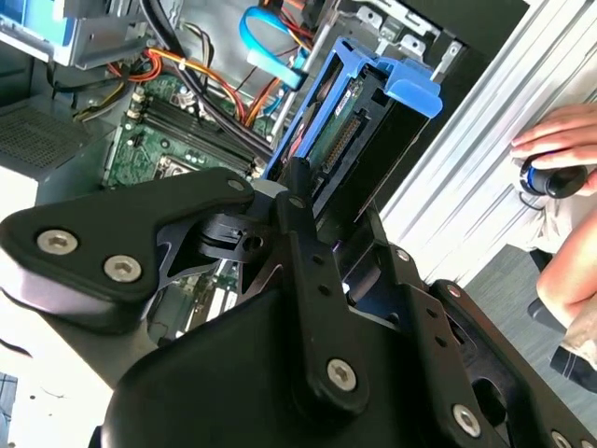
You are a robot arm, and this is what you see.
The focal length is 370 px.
[request] What is the Euclidean distance between the disk at pixel (x=354, y=131) and the surface at (x=152, y=214)? In inches, please.
[reply] 3.1 inches.
[request] Need depth of the surface at (x=92, y=393) from the camera. In inches, please.
[reply] 2.5 inches.
[request] How far into the scene is the disk at pixel (x=354, y=131), counting from the camera? In inches, please.
[reply] 5.2 inches.
[request] I'm checking: the surface at (x=441, y=400) further than 6 inches from the camera? Return a boolean.
[reply] False
